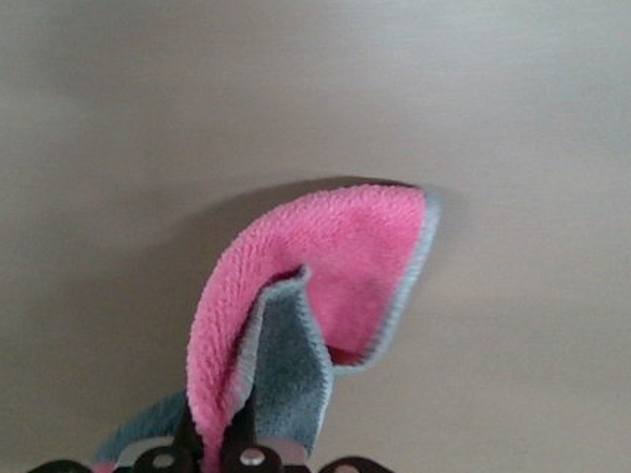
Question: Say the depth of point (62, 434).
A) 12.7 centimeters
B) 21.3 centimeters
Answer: B

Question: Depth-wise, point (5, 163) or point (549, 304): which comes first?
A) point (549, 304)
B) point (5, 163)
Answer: B

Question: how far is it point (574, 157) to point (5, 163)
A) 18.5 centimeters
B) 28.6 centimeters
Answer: A

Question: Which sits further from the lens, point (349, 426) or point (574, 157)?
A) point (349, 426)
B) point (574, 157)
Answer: A

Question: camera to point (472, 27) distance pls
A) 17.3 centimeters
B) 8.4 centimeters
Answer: A

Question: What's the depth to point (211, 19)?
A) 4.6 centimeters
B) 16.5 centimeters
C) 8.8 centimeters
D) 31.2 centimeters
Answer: B

